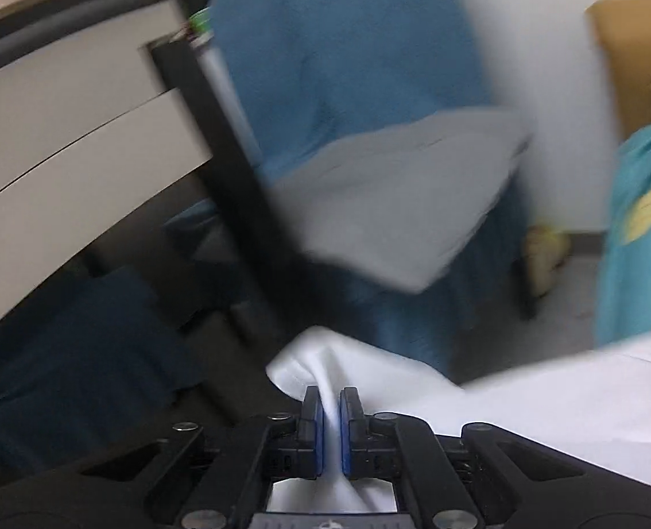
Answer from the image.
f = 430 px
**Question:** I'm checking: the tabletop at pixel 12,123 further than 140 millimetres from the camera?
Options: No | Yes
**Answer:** Yes

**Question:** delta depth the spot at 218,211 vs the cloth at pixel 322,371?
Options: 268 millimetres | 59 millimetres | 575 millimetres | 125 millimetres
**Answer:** 268 millimetres

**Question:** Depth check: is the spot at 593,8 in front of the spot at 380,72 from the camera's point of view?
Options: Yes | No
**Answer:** Yes

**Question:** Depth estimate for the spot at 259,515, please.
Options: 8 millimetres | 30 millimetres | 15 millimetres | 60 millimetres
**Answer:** 60 millimetres

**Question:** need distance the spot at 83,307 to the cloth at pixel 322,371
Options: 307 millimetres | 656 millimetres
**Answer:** 656 millimetres

